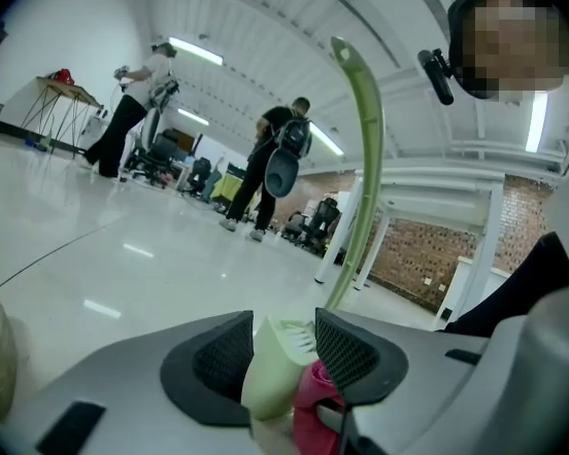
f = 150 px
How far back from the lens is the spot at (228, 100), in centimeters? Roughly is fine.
Estimated at 359 cm.
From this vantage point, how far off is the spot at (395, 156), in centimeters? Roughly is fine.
Close to 291 cm.
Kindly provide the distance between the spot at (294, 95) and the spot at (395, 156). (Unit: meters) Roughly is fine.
The distance is about 2.57 m.
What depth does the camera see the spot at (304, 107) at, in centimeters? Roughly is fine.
Close to 152 cm.
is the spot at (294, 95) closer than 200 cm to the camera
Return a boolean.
False
